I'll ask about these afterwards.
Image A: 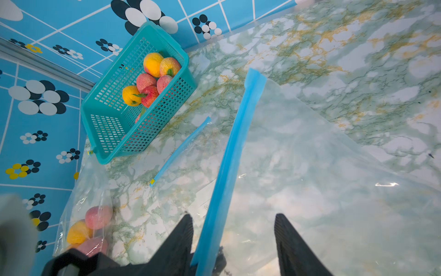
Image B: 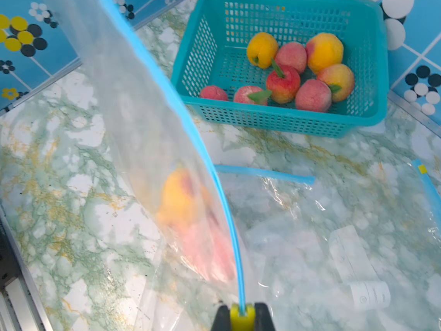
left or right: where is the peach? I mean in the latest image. Right
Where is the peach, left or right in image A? Left
